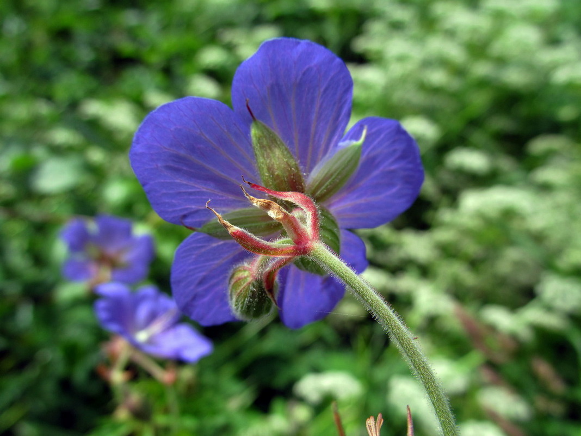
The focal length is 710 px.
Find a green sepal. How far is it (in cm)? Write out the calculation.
Pixel: (243, 222)
Edges: (197, 229), (279, 222)
Size in pixels = sqrt((279 - 197)^2 + (229 - 222)^2) = 82 px
Physical size ≈ 1.1 cm
Distance from the camera = focal length * physical size / size in pixels = 710 * 1.1 / 82 = 9.5 cm
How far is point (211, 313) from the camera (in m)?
0.097
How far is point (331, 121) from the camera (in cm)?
9.2
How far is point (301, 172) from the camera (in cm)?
9.3
